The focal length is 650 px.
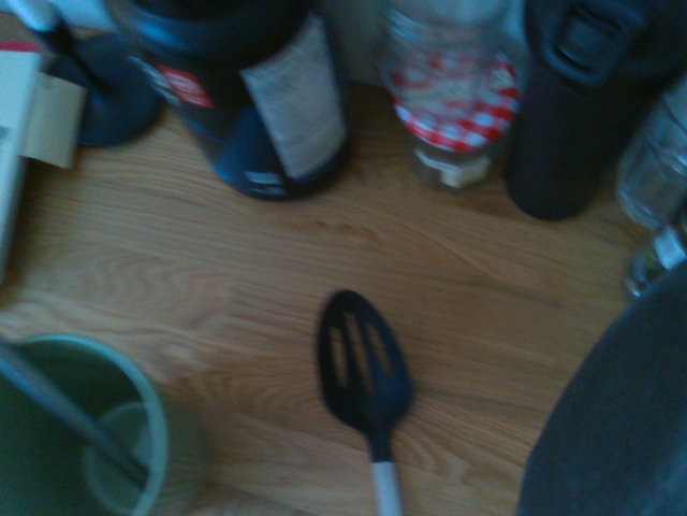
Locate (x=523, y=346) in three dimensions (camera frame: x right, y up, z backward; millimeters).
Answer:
(127, -67, -464)

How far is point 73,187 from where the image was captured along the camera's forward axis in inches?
20.64

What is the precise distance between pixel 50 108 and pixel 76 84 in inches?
1.18

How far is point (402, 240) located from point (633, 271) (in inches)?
6.57

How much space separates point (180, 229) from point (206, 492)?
0.195m

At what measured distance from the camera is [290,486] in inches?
17.87

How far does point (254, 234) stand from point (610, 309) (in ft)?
0.877

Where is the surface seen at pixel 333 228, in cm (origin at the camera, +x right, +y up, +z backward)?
(-0.9, 1.8, -50.2)

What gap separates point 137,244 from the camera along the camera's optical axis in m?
0.509

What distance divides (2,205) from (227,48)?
26.0 cm

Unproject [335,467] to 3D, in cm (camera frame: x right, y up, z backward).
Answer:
(-0.7, -15.0, -45.5)

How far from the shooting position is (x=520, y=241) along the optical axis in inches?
19.26

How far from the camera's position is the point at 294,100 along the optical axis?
409mm

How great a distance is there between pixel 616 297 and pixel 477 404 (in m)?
0.128

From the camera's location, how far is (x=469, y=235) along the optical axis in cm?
49.3

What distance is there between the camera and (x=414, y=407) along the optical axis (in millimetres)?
459

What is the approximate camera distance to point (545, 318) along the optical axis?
0.469 metres

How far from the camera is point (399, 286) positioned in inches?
19.07
